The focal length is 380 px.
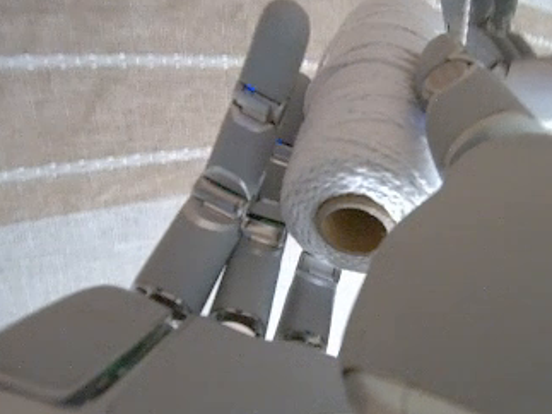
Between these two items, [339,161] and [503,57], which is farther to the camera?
[503,57]

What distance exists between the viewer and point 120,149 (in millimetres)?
505

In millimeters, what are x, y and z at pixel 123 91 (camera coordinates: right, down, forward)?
(-173, -122, 493)

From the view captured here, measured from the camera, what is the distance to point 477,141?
7.6 centimetres

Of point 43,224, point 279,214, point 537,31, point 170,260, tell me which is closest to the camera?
point 170,260

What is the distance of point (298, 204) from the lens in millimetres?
114

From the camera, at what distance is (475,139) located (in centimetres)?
7.7

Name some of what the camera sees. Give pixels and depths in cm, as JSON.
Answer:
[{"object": "spool", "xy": [366, 134], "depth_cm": 10.4}]

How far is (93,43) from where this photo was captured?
18.55 inches

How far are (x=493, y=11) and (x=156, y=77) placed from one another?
378mm

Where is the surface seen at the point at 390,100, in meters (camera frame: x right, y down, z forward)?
(0.034, -0.029, 0.110)

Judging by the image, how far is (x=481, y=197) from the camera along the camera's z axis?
0.192 feet

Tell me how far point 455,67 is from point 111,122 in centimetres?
46.2

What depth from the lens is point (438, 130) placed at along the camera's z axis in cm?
8.7

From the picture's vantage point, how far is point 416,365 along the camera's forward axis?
0.160ft

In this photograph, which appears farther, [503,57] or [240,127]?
[503,57]

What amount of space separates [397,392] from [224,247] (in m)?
0.07

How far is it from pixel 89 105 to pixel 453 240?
497mm
